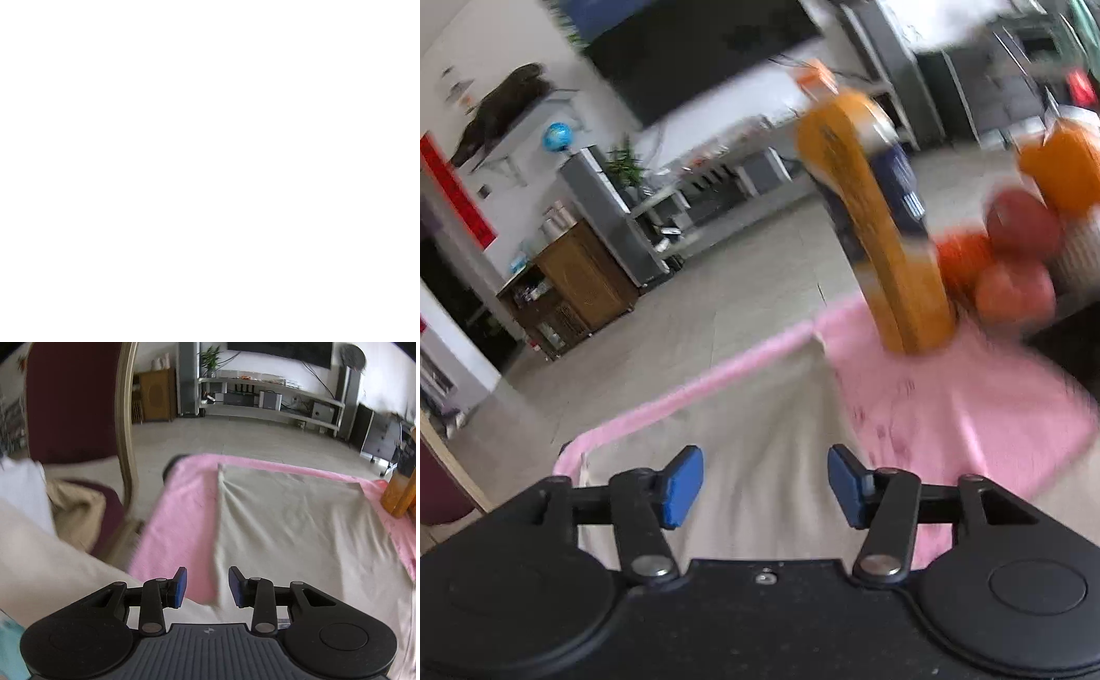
Operator: Say the depth of the pink cloth at (179, 511).
Robot: Depth: 34.6 centimeters.
Operator: I'd like to know the distance between the beige garment at (291, 524) and the pink cloth at (179, 511).
Robot: I'd say 20.2 centimeters.
Operator: Distance of the dark red chair at (78, 409) from the lens?
Robot: That's 26.4 centimeters.
Operator: Which is further into the scene, the point at (173, 429) or the beige garment at (291, 524)?
Robot: The point at (173, 429) sits farther back.
Operator: Estimate the distance from the camera to the point at (279, 455).
Robot: Somewhere near 137.7 centimeters.
Operator: depth from camera for the point at (242, 583)
Robot: I'd say 10.5 centimeters.
